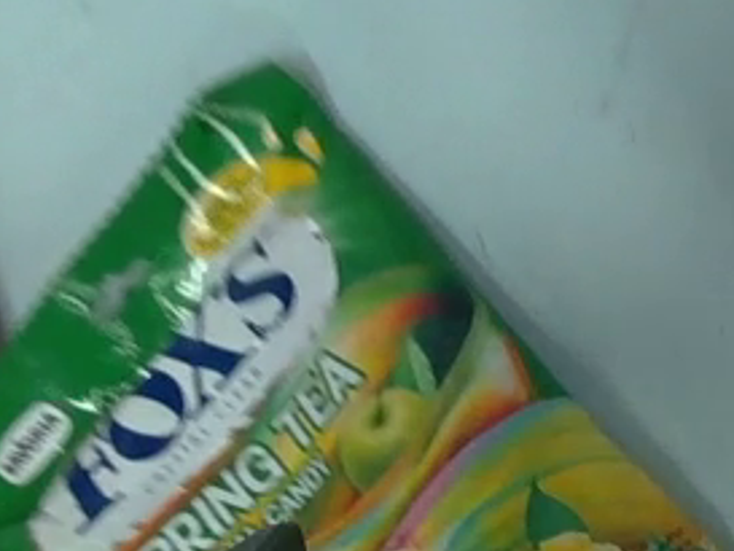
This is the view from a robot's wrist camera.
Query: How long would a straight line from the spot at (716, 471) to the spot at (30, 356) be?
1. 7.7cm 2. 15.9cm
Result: 2. 15.9cm
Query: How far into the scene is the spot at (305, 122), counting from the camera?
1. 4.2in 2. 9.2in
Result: 2. 9.2in
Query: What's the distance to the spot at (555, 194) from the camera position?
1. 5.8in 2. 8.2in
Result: 2. 8.2in
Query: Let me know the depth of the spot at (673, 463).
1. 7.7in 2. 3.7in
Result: 1. 7.7in
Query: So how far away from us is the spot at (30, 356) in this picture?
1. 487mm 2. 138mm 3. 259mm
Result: 3. 259mm
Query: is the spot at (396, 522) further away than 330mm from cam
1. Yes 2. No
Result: 2. No
